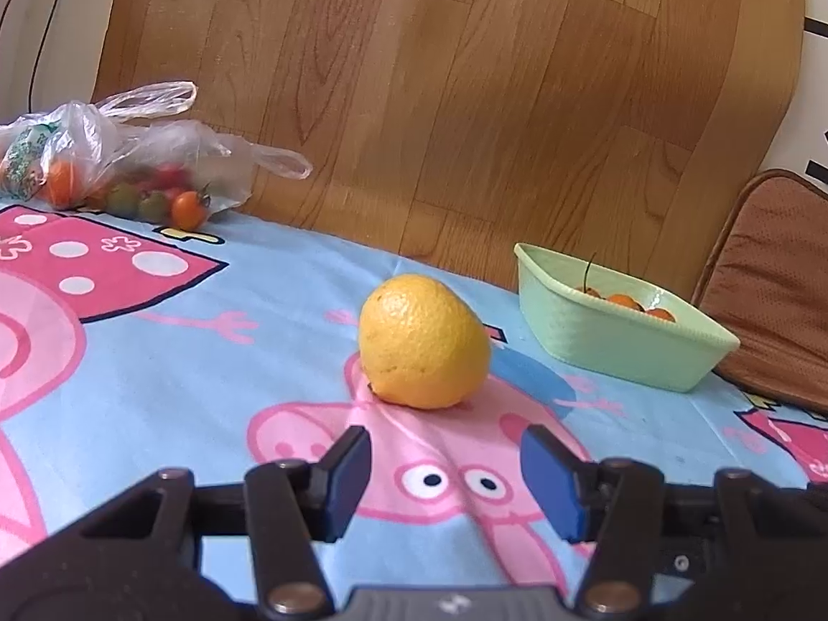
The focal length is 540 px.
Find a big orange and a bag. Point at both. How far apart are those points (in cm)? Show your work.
Big orange: pixel (423, 342), depth ≈ 23.1 cm
Bag: pixel (104, 156), depth ≈ 34.8 cm
Offset in the image plane ≈ 30.0 cm
Depth offset = 34.8 - 23.1 = 11.7 cm
Distance = √(offset in the image plane² + depth offset²) = √(30.0² + 11.7²) = 32.2 cm
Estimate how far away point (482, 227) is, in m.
0.560
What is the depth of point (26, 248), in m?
0.264
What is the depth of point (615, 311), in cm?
34.6
